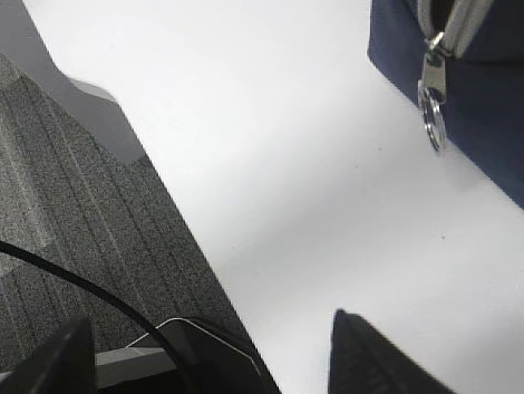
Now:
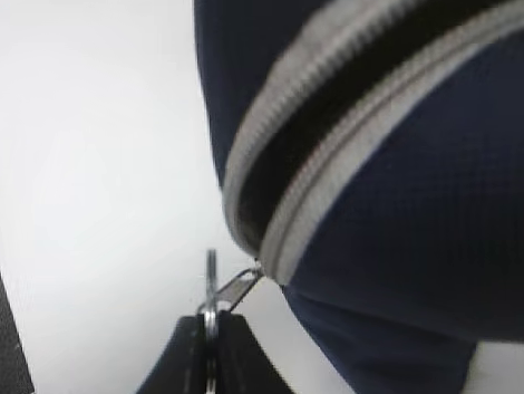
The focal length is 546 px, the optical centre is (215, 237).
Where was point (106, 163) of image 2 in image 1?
[229, 62]
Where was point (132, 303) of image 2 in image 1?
[273, 174]
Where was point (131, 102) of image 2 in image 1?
[243, 5]
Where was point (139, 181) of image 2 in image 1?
[263, 72]
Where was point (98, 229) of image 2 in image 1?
[232, 118]
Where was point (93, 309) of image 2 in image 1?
[239, 185]
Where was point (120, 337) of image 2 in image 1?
[268, 204]
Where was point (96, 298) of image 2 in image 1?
[240, 175]
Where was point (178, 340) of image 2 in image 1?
on the gripper
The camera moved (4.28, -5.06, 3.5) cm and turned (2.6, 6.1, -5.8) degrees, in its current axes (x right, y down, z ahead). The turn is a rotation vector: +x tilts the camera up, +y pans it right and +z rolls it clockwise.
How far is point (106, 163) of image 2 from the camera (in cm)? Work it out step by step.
In image 1: (229, 62)
Lens distortion: small
Without the rotation = (229, 62) rotated by (-2.6, -6.1, 5.8) degrees = (187, 88)
Disparity in x = 187 - 106 = 81 px
Pixels from centre = 187 - 215 = -28 px
Depth = (focal length · move right - pixels from centre · move ahead) / disparity = (546 · 4.28 - (-28) · 3.5) / 81 = (2336.88 - (-98)) / 81 = 2434.88 / 81 = 30.1 cm
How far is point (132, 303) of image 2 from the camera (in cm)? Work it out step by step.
In image 1: (273, 174)
Lens distortion: small
Without the rotation = (273, 174) rotated by (-2.6, -6.1, 5.8) degrees = (219, 202)
Disparity in y = 202 - 303 = -101 px
Pixels from centre = 202 - 237 = -35 px
Depth = (focal length · move down - pixels from centre · move ahead) / disparity = (546 · (-5.06) - (-35) · 3.5) / (-101) = (-2762.76 - (-122.5)) / (-101) = -2640.26 / (-101) = 26.1 cm
